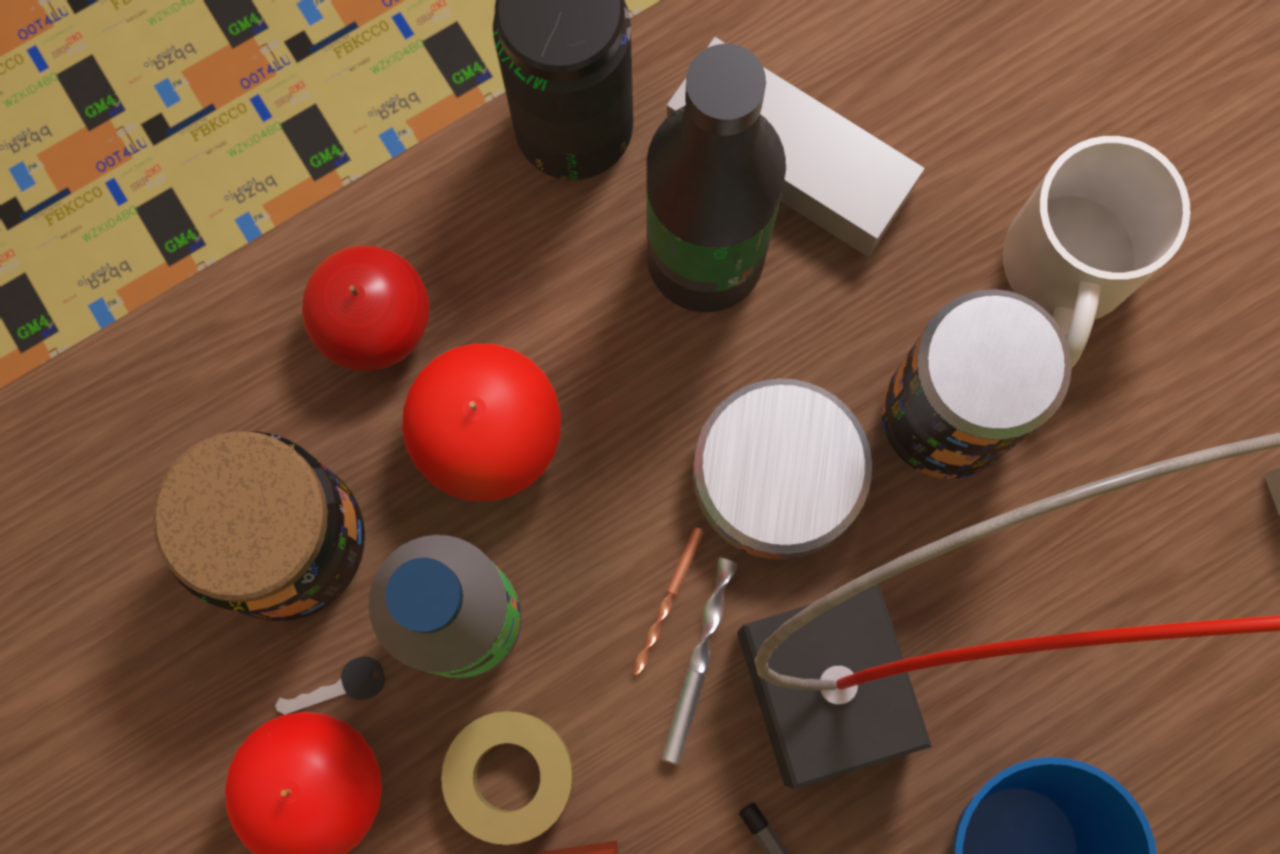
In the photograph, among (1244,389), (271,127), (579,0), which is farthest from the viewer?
(271,127)

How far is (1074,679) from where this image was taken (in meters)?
0.81

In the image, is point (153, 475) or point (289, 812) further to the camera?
point (153, 475)

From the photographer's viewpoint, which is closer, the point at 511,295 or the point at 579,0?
the point at 579,0

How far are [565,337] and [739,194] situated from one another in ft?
0.59

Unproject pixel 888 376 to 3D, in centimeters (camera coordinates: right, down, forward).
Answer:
(12.5, -2.5, 83.6)

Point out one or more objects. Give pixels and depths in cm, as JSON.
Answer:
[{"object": "mug", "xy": [1099, 225], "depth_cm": 84.5}]

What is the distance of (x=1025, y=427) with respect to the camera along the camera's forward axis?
709mm

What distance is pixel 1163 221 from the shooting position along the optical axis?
2.604 ft

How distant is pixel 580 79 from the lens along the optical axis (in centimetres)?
73.0

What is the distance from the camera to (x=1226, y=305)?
841 millimetres

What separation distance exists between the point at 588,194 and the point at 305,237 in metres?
0.15

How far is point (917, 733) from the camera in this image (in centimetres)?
74.4

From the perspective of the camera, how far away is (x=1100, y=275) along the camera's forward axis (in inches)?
29.88

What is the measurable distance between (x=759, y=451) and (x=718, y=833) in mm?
184

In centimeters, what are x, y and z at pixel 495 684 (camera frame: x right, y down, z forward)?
(-7.0, 12.5, 81.0)

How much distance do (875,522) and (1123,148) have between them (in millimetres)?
213

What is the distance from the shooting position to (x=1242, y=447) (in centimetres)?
56.1
